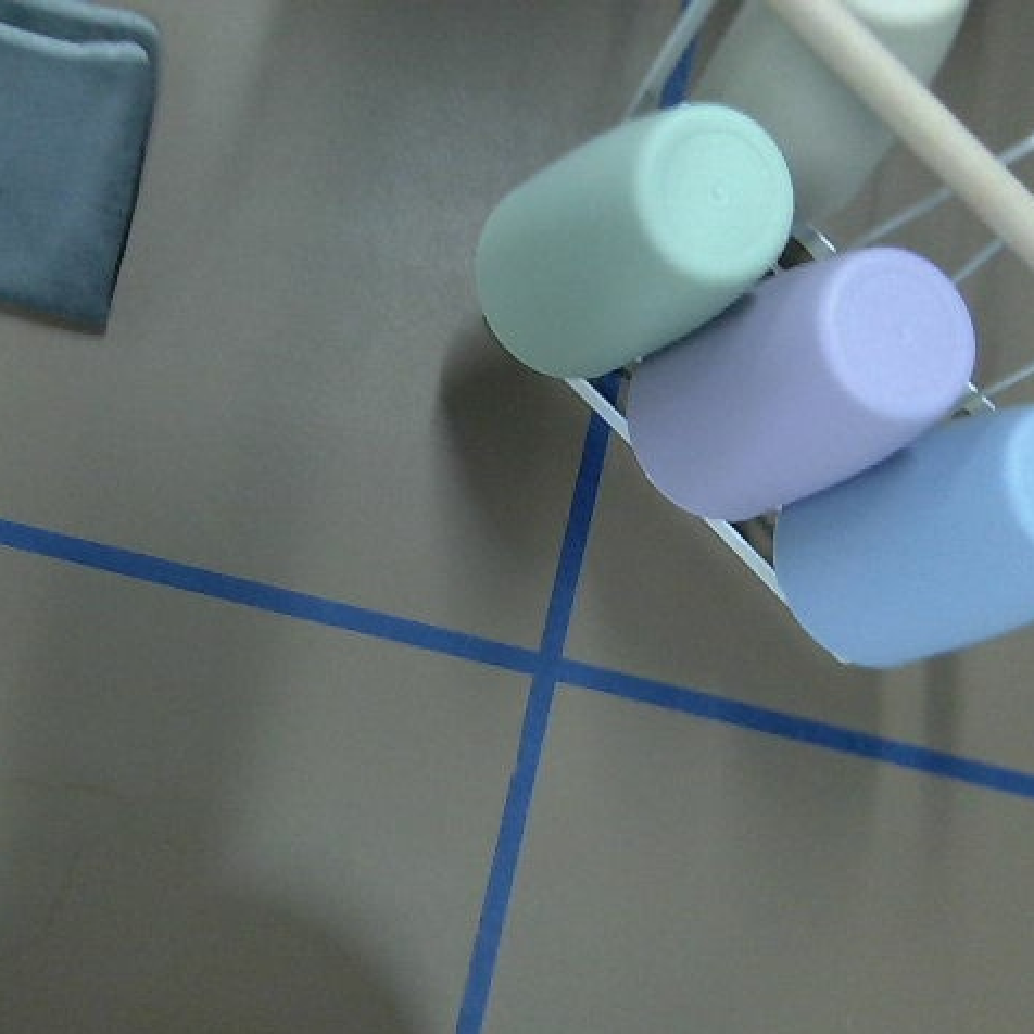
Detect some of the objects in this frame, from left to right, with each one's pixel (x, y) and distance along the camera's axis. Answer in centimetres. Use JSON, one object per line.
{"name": "green cup", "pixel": [637, 237], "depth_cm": 29.1}
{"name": "purple cup", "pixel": [822, 372], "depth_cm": 29.3}

